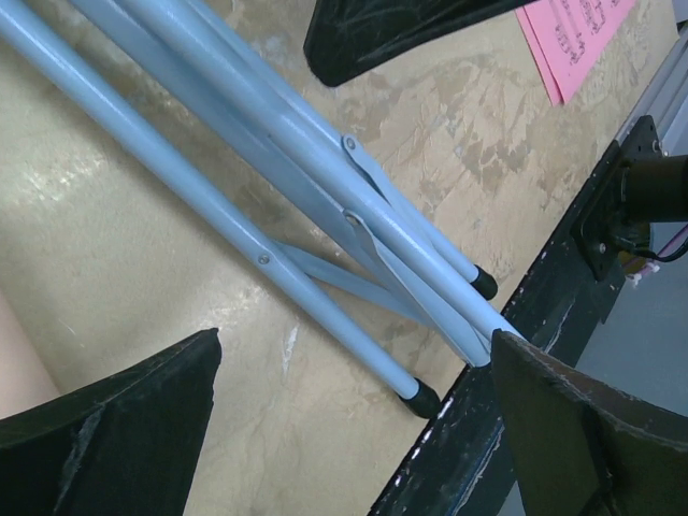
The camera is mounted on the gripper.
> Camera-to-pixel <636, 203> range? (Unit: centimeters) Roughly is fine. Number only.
42
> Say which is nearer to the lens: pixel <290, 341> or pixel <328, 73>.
pixel <328, 73>
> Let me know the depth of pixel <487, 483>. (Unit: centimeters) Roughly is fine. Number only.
34
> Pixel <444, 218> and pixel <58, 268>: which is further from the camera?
pixel <444, 218>
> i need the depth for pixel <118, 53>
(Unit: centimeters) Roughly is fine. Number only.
19
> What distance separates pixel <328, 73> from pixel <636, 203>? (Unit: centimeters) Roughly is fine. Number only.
41
